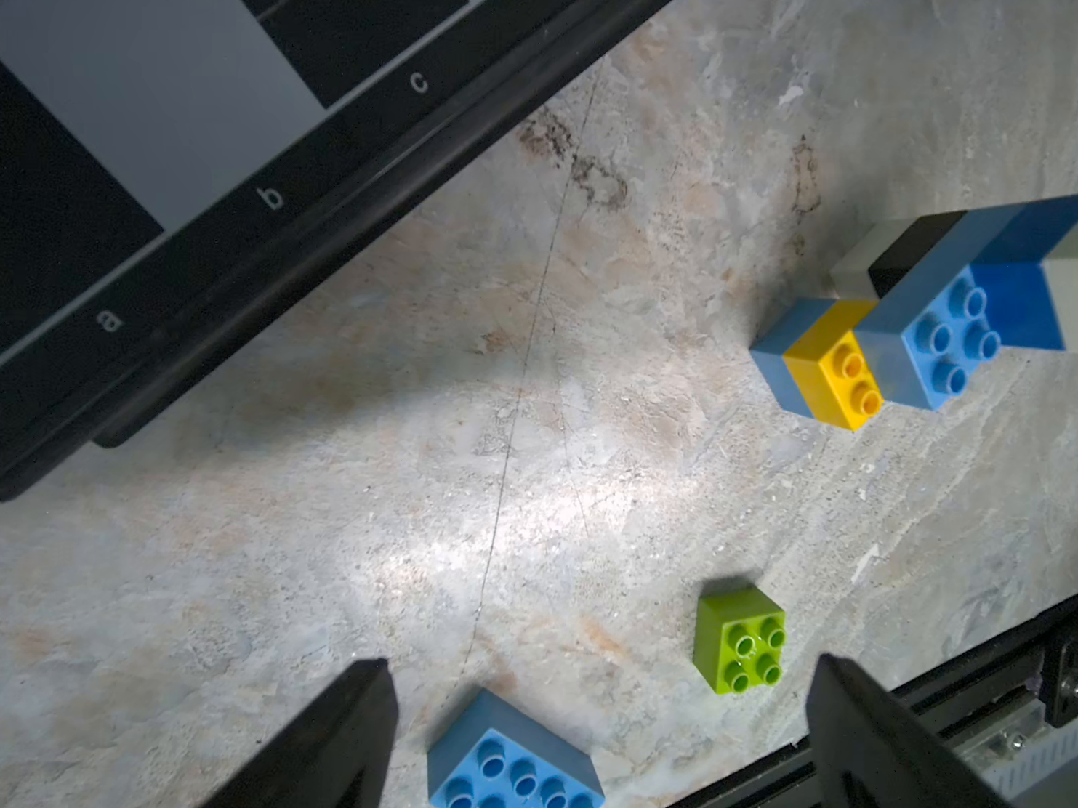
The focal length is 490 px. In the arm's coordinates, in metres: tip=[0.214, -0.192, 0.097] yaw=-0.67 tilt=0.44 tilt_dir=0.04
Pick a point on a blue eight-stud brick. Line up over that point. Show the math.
Blue eight-stud brick: pixel (515, 774)
Going straight down, the gripper lands at: (515, 507)
Error right in the picture ≈ -0.007 m
Error up in the picture ≈ -0.086 m
Picture right, in the arm's axes = (cos(yaw), sin(yaw)) = (cos(-0.67), sin(-0.67)) = (0.784, -0.621)
Picture up, in the arm's axes = (-sin(yaw), cos(yaw)) = (0.621, 0.784)
Move = error right × picture right + error up × picture up = -0.007 × (0.784, -0.621) + (-0.086) × (0.621, 0.784) = (-0.059, -0.063) m
Goal = tip + move = (0.214, -0.192) + (-0.059, -0.063) = (0.155, -0.255) m
Length of the move = √((-0.059)² + (-0.063)²) = 0.086 m
Already lined up (within 0.02 m)? 0.086 ≥ 0.02, so no
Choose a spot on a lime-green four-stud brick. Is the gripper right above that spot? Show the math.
Lime-green four-stud brick: pixel (740, 643)
Going straight down, the gripper lands at: (515, 507)
Error right in the picture ≈ 0.088 m
Error up in the picture ≈ -0.061 m
Picture right, in the arm's axes = (cos(yaw), sin(yaw)) = (cos(-0.67), sin(-0.67)) = (0.784, -0.621)
Picture up, in the arm's axes = (-sin(yaw), cos(yaw)) = (0.621, 0.784)
Move = error right × picture right + error up × picture up = 0.088 × (0.784, -0.621) + (-0.061) × (0.621, 0.784) = (0.031, -0.102) m
Goal = tip + move = (0.214, -0.192) + (0.031, -0.102) = (0.245, -0.294) m
Length of the move = √(0.031² + (-0.102)²) = 0.107 m
Lined up (within 0.02 m)? 0.107 ≥ 0.02, so no
